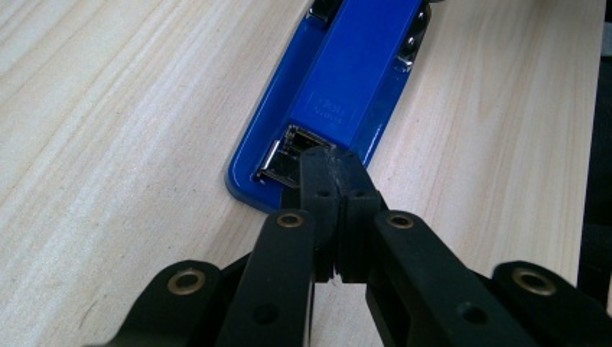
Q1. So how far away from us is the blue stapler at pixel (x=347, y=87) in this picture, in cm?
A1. 12 centimeters from the camera.

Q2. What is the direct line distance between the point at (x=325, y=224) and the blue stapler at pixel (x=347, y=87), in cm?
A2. I get 7 centimeters.

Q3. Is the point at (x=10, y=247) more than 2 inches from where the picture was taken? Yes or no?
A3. yes

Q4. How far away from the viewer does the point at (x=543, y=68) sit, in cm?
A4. Somewhere near 18 centimeters.

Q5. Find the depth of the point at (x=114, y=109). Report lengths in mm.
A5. It's 126 millimeters away.

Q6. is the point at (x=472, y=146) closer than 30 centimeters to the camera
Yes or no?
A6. yes

